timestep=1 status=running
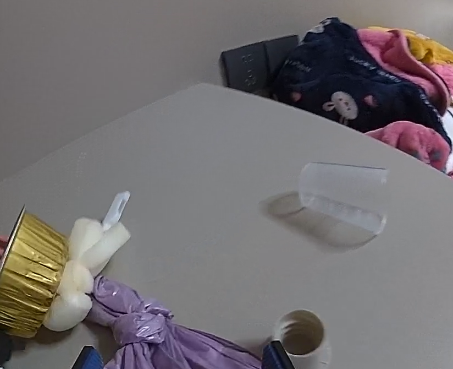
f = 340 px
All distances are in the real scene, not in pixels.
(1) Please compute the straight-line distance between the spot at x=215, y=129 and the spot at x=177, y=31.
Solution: roughly 0.189m
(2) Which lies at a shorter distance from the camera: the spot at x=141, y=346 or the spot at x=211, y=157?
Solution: the spot at x=141, y=346
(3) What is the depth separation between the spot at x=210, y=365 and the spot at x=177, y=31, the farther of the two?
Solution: roughly 0.312m
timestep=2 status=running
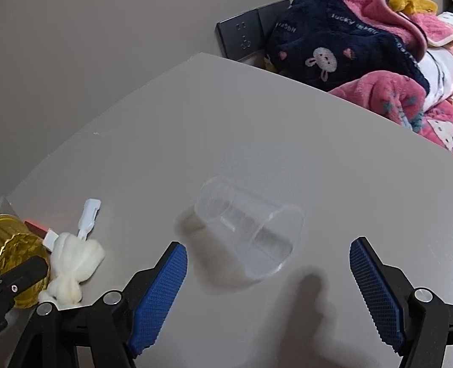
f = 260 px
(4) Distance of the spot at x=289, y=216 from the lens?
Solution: roughly 0.159m
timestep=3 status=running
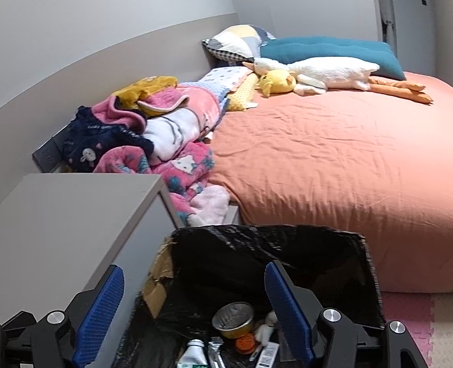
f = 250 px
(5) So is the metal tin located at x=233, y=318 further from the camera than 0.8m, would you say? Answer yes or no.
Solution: no
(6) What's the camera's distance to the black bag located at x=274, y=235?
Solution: roughly 0.365m
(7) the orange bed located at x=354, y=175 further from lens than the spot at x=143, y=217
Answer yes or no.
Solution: yes
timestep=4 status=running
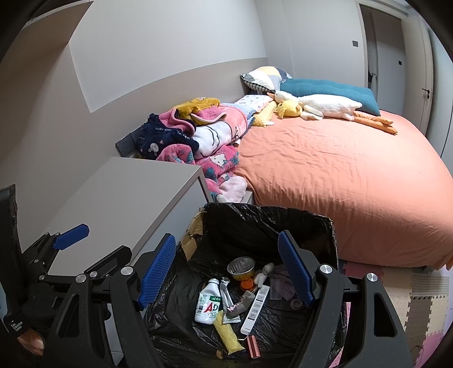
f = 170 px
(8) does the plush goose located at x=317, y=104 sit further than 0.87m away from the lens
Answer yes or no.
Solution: yes
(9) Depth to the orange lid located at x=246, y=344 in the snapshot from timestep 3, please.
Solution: roughly 0.379m
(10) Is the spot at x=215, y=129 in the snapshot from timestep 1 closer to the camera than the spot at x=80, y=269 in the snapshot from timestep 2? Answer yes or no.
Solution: no
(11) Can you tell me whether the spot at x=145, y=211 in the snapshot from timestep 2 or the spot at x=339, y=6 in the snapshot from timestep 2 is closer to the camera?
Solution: the spot at x=145, y=211 in the snapshot from timestep 2
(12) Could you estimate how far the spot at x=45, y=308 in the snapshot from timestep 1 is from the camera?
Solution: roughly 0.146m
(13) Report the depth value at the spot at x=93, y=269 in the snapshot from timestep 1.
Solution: roughly 0.180m
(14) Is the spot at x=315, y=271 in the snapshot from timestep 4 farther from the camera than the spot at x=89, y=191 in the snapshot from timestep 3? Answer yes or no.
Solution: no
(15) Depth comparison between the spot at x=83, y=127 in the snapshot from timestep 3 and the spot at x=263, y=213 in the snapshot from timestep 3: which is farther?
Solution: the spot at x=263, y=213 in the snapshot from timestep 3
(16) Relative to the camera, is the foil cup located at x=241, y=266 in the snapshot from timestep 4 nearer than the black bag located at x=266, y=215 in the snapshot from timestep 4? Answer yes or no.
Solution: no
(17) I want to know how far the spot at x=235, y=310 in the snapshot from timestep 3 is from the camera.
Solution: roughly 0.431m
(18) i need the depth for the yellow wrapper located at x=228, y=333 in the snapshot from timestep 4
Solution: roughly 0.333m
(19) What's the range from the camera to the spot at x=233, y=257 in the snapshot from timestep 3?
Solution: roughly 0.387m
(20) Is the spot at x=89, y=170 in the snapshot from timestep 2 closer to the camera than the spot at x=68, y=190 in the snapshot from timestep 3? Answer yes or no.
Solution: yes
